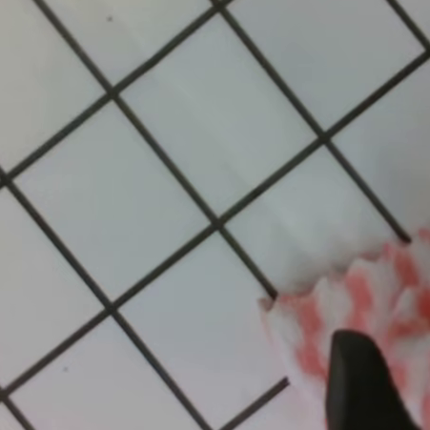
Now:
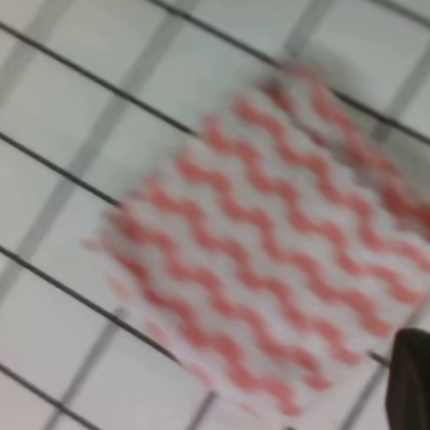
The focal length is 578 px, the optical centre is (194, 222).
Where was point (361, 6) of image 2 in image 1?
out of view
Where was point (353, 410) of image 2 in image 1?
out of view
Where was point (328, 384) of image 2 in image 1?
out of view
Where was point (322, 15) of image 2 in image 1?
out of view
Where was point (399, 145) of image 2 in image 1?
out of view
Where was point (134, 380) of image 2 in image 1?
out of view
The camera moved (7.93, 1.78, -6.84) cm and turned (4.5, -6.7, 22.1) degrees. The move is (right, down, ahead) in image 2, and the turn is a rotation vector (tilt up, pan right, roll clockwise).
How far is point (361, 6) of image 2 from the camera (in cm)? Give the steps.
Match in image 1: out of view, so can't triangulate
Depth by eye ≈ 23.0 cm
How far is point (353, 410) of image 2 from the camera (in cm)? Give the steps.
Match in image 1: out of view, so can't triangulate
Depth by eye ≈ 21.9 cm
